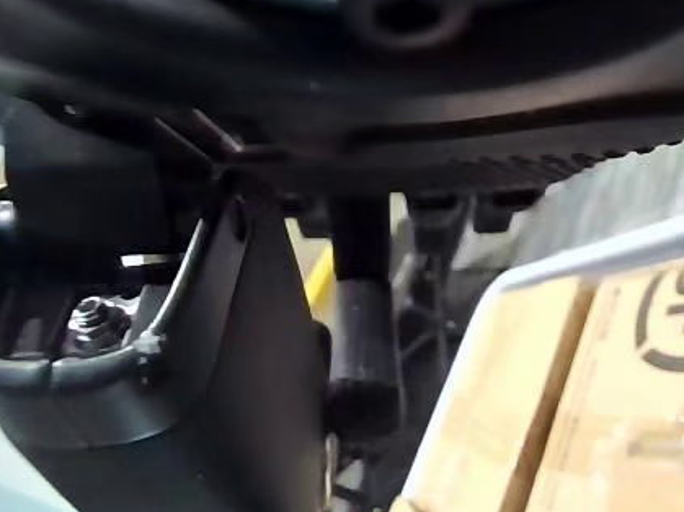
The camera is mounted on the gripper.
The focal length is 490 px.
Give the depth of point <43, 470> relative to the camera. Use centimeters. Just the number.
5.9

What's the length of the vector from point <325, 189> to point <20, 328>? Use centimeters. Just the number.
4.7

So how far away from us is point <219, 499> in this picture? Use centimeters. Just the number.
6.5

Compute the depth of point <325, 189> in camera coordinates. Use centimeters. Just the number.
8.1

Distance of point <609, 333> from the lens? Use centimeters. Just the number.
28.7

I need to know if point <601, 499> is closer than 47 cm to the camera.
Yes.

